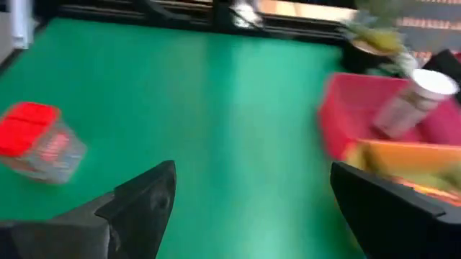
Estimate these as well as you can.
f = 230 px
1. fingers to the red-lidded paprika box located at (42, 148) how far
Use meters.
0.263
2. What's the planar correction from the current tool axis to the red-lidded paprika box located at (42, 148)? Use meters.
left: 0.220, down: 0.052
